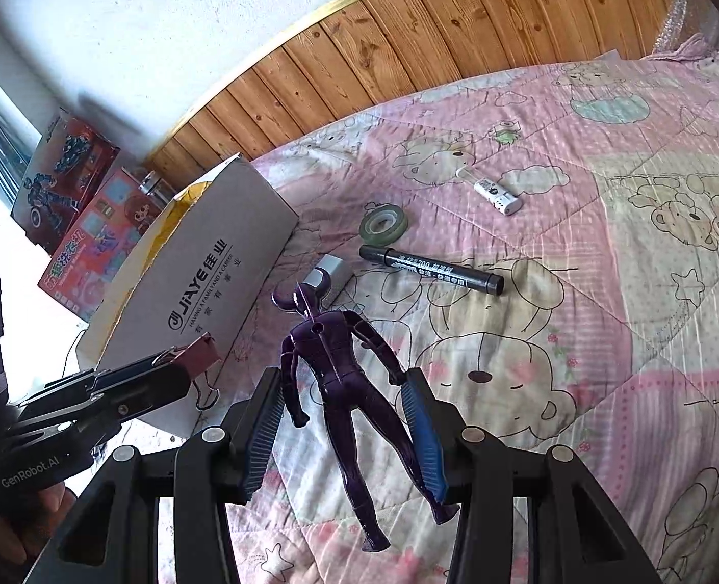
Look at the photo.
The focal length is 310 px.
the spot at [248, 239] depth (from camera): 33.5 cm
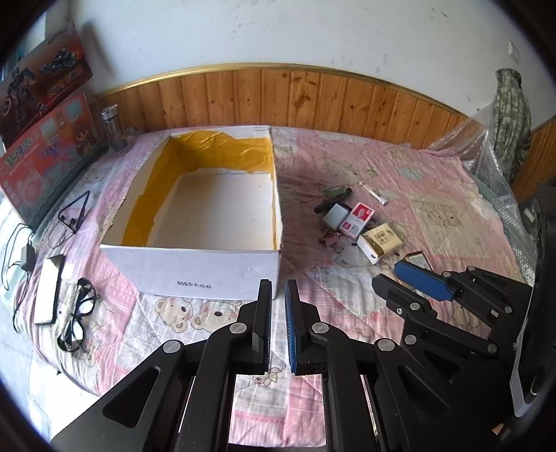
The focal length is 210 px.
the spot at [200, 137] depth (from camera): 37.5 cm
